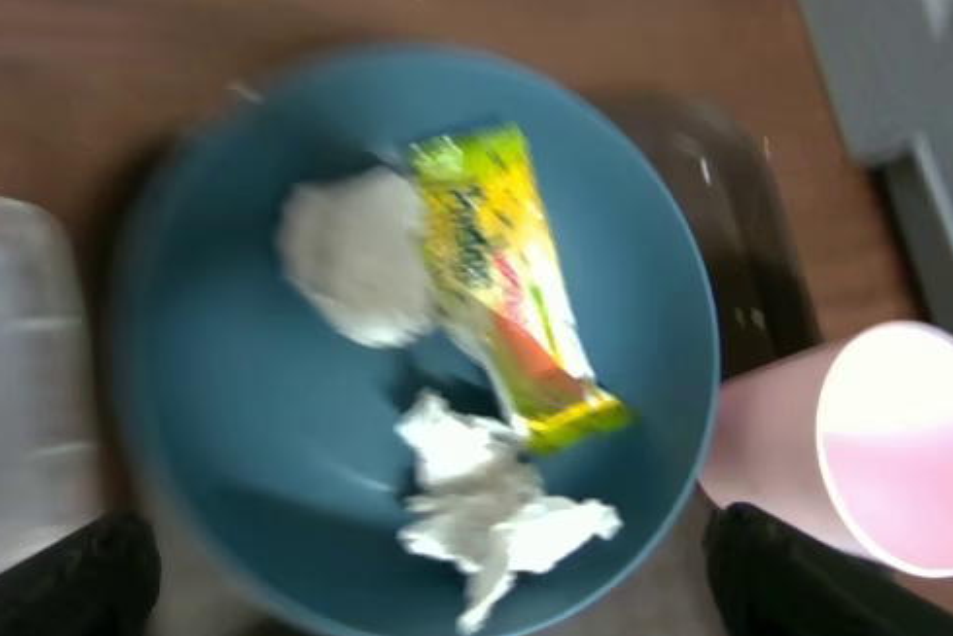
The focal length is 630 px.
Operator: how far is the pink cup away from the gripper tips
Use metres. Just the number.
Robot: 0.213
